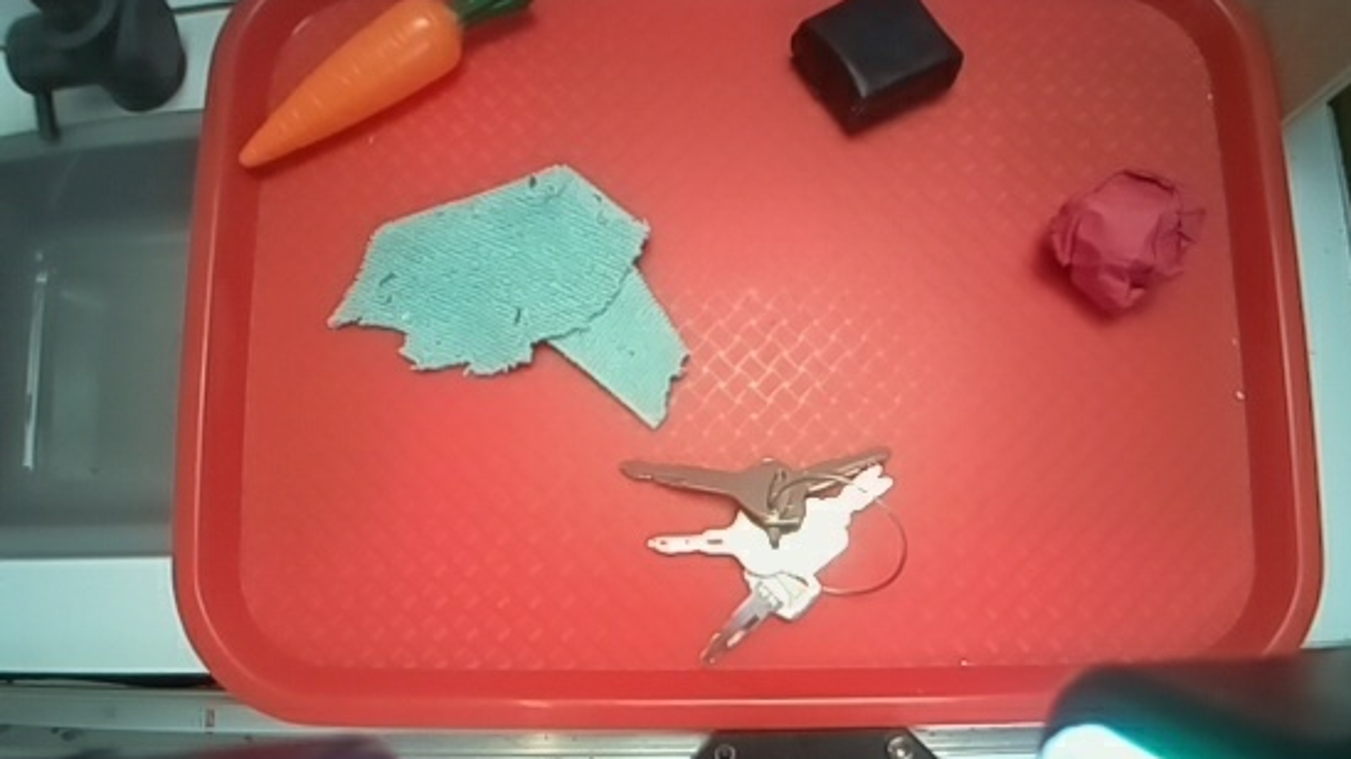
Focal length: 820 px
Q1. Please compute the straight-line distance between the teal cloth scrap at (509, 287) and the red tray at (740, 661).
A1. 15.7 cm

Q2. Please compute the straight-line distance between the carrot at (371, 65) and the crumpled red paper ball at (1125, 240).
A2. 27.6 cm

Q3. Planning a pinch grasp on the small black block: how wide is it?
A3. 5.0 cm

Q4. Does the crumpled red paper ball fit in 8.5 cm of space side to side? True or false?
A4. True

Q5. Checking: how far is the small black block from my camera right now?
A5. 28.6 cm

